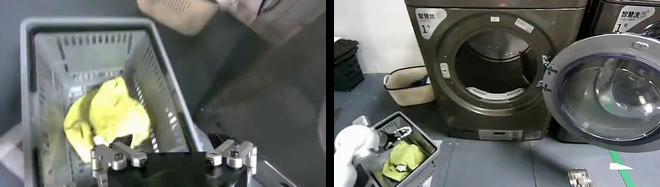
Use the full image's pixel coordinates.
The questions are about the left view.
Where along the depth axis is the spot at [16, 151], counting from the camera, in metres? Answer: roughly 0.343 m
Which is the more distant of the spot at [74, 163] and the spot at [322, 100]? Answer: the spot at [74, 163]
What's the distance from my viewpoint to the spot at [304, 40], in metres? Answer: roughly 0.288 m
